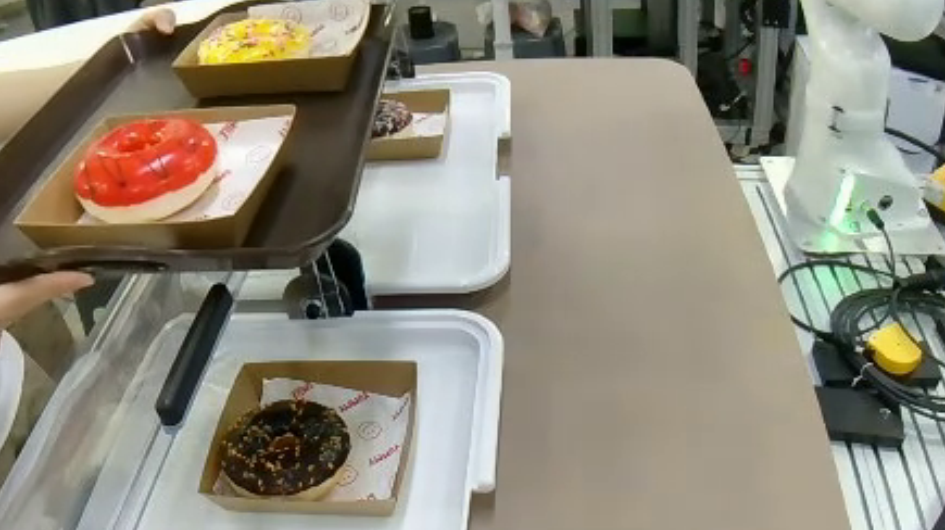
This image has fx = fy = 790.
true width of the chocolate donut = 3.8 inches
the chocolate donut distance to camera = 21.9 inches
